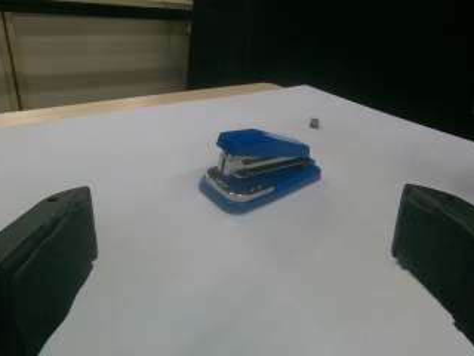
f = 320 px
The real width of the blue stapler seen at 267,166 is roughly 7.0 centimeters.
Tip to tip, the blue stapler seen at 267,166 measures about 10.8 centimeters.
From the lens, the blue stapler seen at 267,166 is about 30.6 centimeters away.
